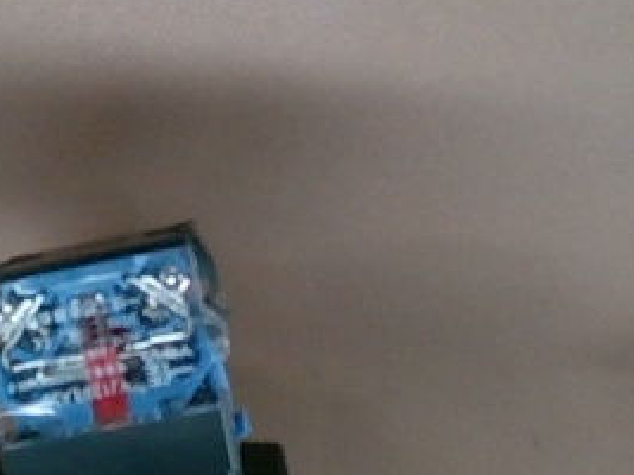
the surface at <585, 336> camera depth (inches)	8.7
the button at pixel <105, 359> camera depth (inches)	5.1
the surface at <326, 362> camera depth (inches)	8.4
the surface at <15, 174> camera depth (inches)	7.6
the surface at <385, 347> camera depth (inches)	8.5
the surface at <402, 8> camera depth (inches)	7.7
